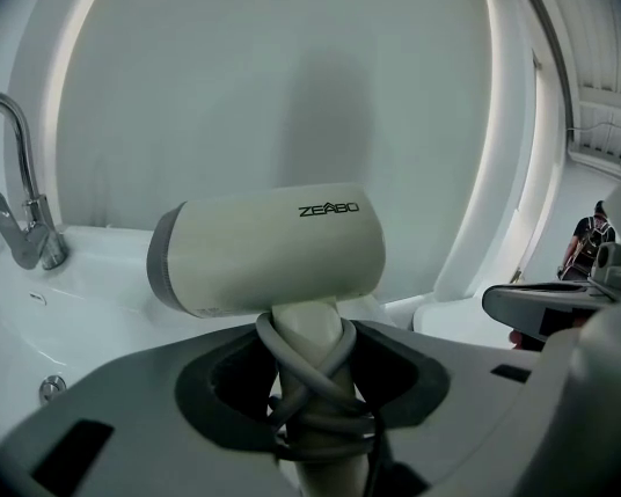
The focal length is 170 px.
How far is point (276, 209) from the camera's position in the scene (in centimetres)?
7.1

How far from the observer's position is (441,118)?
0.40 m

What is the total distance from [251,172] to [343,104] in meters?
0.26

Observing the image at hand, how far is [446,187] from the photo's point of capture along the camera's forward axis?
546 mm

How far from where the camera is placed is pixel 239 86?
0.25m

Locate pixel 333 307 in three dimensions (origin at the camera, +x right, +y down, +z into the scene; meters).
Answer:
(0.011, 0.028, 0.082)

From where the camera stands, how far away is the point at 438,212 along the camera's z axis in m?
0.59

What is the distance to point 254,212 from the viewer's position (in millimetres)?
70

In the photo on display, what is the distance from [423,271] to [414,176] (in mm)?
484

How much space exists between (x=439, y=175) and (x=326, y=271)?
67.9 cm

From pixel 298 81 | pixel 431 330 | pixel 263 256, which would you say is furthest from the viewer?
pixel 431 330

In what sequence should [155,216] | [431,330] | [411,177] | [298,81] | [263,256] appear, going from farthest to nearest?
[411,177] → [431,330] → [155,216] → [298,81] → [263,256]

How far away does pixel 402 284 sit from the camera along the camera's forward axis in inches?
28.72

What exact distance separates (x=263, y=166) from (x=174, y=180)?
0.19 m

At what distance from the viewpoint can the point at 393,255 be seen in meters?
0.61

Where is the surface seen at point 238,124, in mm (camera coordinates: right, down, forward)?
(-145, -247, 287)

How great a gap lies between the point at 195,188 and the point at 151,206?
11.6cm

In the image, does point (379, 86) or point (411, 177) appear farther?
point (411, 177)

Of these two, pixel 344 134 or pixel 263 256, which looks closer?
pixel 263 256

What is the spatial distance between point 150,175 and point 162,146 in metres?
0.07

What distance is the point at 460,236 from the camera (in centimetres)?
73.8

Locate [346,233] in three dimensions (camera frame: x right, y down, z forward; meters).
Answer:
(0.015, -0.006, 0.071)
